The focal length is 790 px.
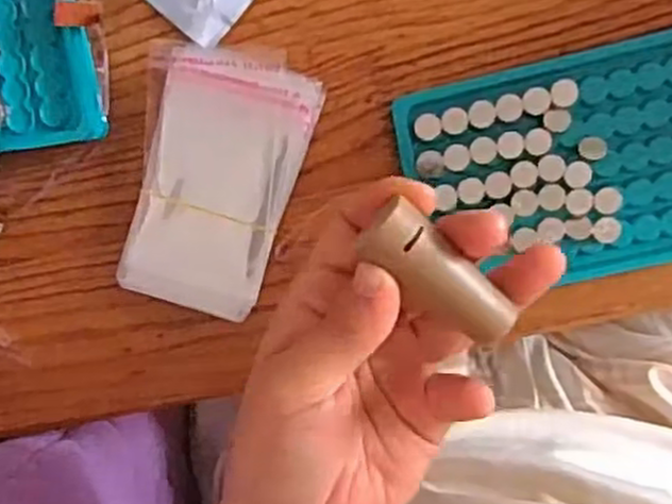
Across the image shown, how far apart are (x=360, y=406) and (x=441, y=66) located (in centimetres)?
16.5

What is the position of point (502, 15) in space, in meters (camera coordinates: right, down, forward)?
(0.069, -0.100, 0.357)

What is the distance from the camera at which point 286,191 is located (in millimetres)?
354

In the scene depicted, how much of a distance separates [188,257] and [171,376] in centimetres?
5.9

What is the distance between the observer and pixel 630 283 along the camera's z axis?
0.375 m

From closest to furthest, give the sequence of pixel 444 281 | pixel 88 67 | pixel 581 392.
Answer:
pixel 444 281
pixel 88 67
pixel 581 392

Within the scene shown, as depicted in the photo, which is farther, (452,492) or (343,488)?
(452,492)

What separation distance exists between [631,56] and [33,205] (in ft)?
0.880

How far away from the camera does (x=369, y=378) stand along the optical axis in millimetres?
268

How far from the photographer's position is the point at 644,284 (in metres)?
0.375

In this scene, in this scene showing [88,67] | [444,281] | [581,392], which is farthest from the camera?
[581,392]

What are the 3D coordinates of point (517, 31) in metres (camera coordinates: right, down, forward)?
(0.075, -0.093, 0.357)

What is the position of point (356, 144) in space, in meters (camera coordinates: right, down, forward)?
(0.008, -0.048, 0.361)

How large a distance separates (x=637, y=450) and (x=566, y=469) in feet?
0.160

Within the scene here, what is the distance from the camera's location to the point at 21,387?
0.362 meters

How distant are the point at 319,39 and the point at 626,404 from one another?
0.746ft

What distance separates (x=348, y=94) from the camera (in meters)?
0.359

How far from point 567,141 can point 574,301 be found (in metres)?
0.071

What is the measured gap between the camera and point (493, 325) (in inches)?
9.38

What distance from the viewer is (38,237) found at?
14.10 inches

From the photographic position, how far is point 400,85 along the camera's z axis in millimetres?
358

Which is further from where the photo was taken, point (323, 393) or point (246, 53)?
point (246, 53)
